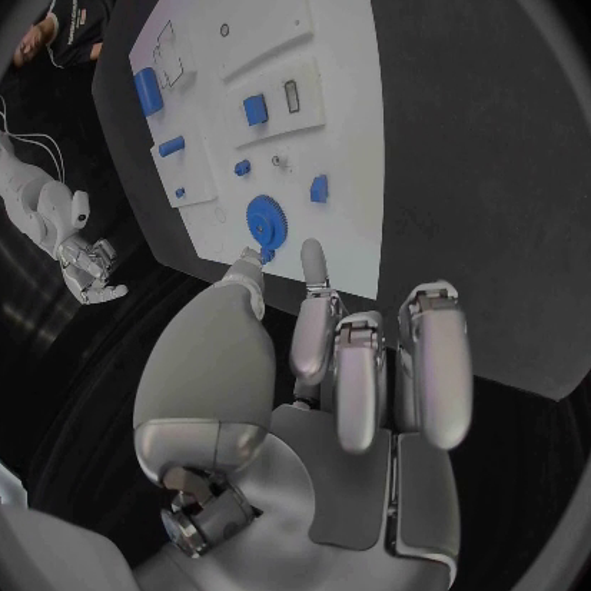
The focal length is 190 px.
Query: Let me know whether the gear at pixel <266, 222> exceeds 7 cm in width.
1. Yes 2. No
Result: 2.
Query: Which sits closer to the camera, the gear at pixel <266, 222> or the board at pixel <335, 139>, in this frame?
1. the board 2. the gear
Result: 1.
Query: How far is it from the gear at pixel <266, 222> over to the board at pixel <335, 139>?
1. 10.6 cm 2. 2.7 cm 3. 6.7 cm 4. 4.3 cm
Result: 1.
